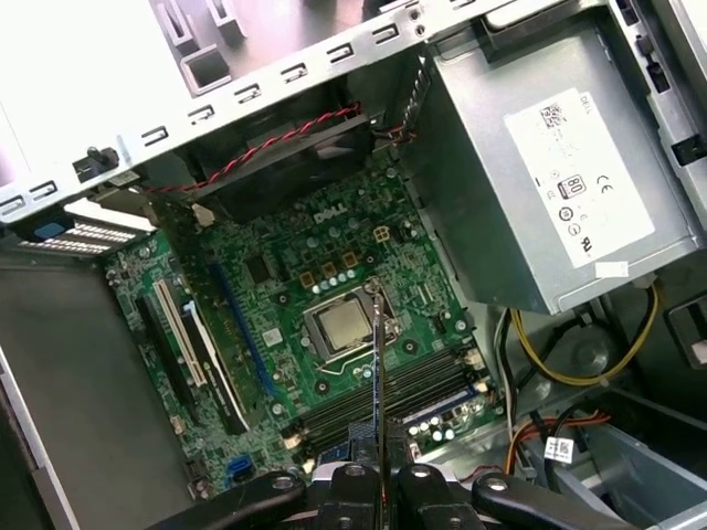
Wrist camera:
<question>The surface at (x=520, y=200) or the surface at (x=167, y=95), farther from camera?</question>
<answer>surface at (x=167, y=95)</answer>
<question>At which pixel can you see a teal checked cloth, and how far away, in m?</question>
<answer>can't see any teal checked cloth</answer>
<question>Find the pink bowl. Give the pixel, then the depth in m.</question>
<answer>not visible</answer>
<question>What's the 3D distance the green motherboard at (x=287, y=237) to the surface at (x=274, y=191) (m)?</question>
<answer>0.089</answer>
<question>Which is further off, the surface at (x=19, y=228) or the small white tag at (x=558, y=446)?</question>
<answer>small white tag at (x=558, y=446)</answer>
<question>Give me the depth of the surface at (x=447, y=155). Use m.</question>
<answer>0.244</answer>
